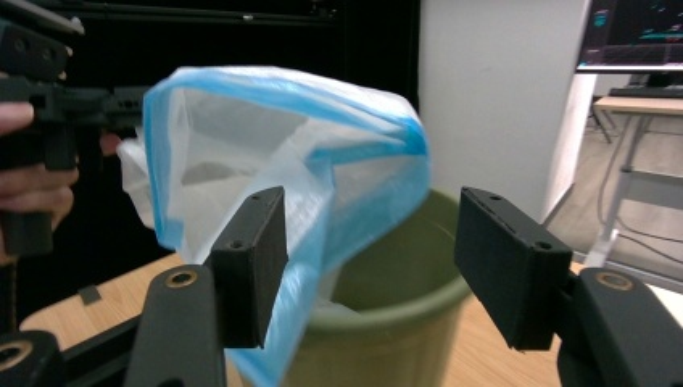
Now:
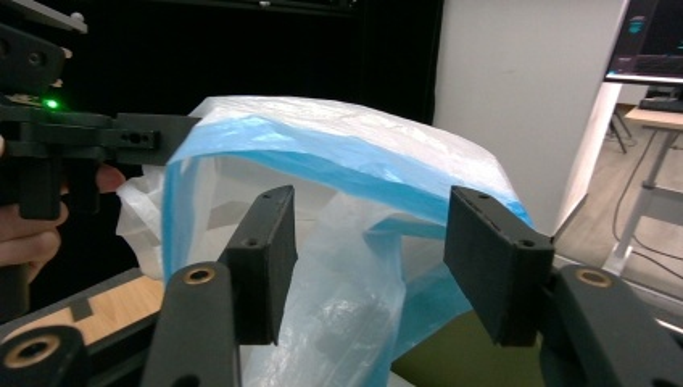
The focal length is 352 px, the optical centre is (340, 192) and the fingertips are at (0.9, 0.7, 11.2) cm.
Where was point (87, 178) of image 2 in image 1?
[92, 141]
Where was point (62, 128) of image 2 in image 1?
[74, 99]
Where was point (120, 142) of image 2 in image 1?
[117, 109]
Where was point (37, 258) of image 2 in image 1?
[58, 208]
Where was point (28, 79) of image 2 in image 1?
[41, 69]
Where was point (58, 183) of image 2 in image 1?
[72, 147]
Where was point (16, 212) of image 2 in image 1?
[42, 167]
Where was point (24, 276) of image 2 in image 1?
[49, 223]
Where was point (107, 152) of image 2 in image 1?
[108, 117]
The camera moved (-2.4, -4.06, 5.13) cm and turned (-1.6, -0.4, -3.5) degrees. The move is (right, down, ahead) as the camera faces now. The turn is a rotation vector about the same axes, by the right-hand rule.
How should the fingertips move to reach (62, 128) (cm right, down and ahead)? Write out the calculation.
In image 1: (74, 99)
Lens distortion: small
Corrected for the turn = (74, 99) rotated by (1.6, 0.4, 3.5) degrees = (82, 73)
Parallax in y = 73 - 128 = -55 px
Pixels from centre = 73 - 192 = -119 px
Depth = (focal length × move down - pixels from centre × move ahead) / parallax = (352 × (-4.06) - (-119) × 5.13) / (-55) = (-1429.12 - (-610.47)) / (-55) = -818.65 / (-55) = 14.9 cm
Right of the camera ≈ -11.9 cm
Down from the camera ≈ -2.8 cm
Offset = (right, down, depth) - fingertips = (-11.9, -2.8, 14.9) - (0.9, 0.7, 11.2) = (-12.8, -3.5, 3.7) cm
Would closing now pinch that exact spot? no
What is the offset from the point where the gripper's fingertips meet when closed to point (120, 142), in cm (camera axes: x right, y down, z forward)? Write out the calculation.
In image 1: (117, 109)
Lens distortion: small
Corrected for the turn = (117, 109) rotated by (1.6, 0.4, 3.5) degrees = (125, 85)
Parallax in y = 85 - 142 = -57 px
Pixels from centre = 85 - 192 = -107 px
Depth = (focal length × move down - pixels from centre × move ahead) / parallax = (352 × (-4.06) - (-107) × 5.13) / (-57) = (-1429.12 - (-548.91)) / (-57) = -880.21 / (-57) = 15.4 cm
Right of the camera = (x - centre x) × depth / focal length = (120 - 340) × 15.4 / 352 = -9.6 cm
Down from the camera = (y - centre y) × depth / focal length = (142 - 192) × 15.4 / 352 = -2.2 cm
Offset = (right, down, depth) - fingertips = (-9.6, -2.2, 15.4) - (0.9, 0.7, 11.2) = (-10.5, -2.9, 4.2) cm
Would closing now pinch that exact spot? no
